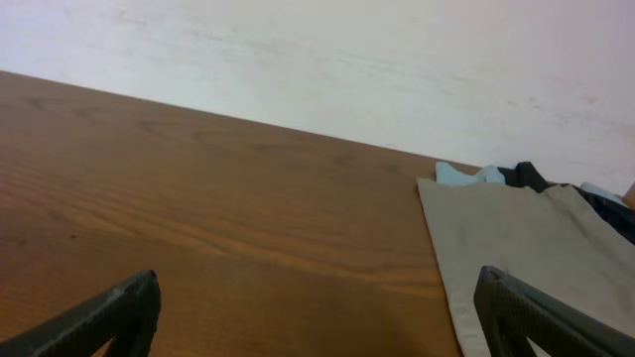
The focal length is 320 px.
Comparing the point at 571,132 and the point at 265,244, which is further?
the point at 571,132

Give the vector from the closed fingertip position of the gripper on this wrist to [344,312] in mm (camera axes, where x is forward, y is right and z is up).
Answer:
(192, 27, -86)

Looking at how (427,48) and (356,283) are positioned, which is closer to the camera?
(356,283)

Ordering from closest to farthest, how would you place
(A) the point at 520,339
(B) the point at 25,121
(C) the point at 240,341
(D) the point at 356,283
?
(A) the point at 520,339 < (C) the point at 240,341 < (D) the point at 356,283 < (B) the point at 25,121

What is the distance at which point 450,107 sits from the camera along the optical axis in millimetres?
565

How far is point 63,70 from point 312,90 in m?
0.49

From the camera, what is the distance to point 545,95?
536mm

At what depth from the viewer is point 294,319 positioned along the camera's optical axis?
273 millimetres

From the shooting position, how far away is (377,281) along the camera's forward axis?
32.5cm

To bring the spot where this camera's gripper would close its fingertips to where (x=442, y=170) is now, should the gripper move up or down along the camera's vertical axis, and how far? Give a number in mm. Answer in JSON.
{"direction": "up", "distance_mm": 47}

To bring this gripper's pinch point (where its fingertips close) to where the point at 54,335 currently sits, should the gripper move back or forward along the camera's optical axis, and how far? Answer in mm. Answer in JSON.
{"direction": "back", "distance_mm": 35}

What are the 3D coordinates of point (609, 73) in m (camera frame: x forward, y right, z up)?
(0.510, 0.471, 0.165)

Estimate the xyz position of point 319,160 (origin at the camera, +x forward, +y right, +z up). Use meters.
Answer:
(0.528, 0.009, 0.028)

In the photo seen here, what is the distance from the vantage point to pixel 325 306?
290mm

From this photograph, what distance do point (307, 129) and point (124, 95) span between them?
365 mm

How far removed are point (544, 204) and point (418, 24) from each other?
1.110 feet

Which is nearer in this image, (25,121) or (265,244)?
(265,244)

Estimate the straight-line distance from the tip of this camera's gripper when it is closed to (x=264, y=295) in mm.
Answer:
212

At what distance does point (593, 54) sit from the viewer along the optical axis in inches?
19.68

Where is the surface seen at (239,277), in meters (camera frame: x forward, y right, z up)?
(0.301, -0.070, -0.094)

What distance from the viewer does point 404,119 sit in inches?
23.02

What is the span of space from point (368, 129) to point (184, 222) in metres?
0.38

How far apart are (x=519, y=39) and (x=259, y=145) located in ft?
1.47

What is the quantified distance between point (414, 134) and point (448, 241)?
0.26m

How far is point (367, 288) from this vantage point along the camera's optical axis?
12.43 inches

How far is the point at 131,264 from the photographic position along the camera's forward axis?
0.962ft

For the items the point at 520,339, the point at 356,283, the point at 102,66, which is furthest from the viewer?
the point at 102,66
